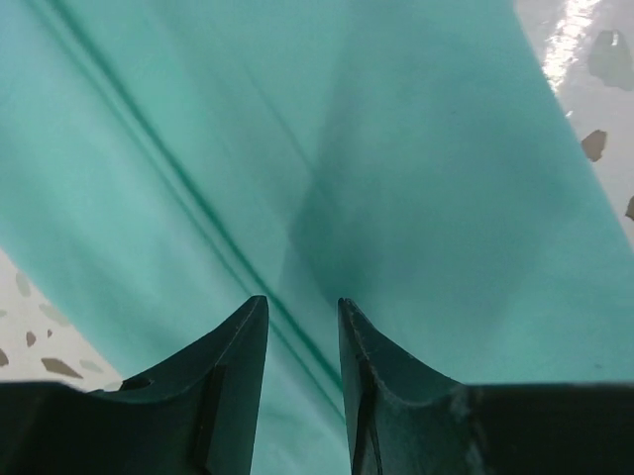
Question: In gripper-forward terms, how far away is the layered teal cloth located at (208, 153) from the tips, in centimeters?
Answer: 5.1 centimeters.

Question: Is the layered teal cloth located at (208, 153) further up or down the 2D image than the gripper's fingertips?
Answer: Up.

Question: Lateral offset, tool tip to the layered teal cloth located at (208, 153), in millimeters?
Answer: 38 millimeters left.

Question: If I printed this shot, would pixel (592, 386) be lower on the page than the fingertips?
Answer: Yes.

